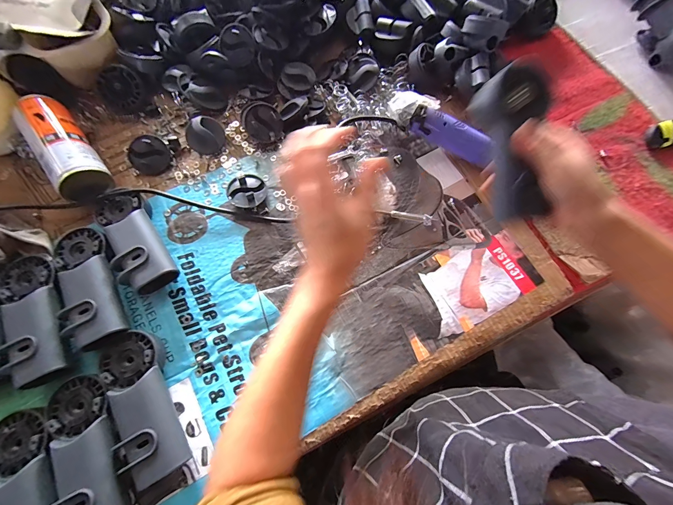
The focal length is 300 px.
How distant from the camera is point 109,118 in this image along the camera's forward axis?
478 millimetres

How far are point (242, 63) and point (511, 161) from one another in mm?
431

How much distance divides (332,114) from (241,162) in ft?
0.567

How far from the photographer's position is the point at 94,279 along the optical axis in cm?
36.5

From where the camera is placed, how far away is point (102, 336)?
345 mm

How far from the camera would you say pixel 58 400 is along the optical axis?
0.338 metres

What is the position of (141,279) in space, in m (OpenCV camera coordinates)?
(-0.238, 0.033, 0.366)

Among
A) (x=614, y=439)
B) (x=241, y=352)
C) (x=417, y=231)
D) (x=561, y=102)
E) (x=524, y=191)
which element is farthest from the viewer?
(x=561, y=102)

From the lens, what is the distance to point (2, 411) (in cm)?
35.2

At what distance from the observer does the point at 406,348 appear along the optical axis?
0.381 m

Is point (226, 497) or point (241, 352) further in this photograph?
point (241, 352)

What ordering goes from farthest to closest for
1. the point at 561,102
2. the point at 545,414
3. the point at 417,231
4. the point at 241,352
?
the point at 561,102
the point at 417,231
the point at 241,352
the point at 545,414

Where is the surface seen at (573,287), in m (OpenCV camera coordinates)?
(0.330, 0.049, 0.419)

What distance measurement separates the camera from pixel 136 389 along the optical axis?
32.1 cm

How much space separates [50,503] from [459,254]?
533mm

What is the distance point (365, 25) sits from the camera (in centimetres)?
52.2

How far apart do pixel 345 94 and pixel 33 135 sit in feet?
1.446

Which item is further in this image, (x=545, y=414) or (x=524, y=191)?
(x=524, y=191)

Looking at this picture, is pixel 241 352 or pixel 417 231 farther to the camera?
pixel 417 231

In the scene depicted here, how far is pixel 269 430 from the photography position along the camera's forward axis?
235mm

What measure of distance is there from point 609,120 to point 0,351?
3.057 feet

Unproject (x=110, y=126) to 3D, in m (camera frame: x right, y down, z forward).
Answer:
(-0.362, -0.202, 0.481)

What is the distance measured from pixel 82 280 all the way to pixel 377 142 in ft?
1.458
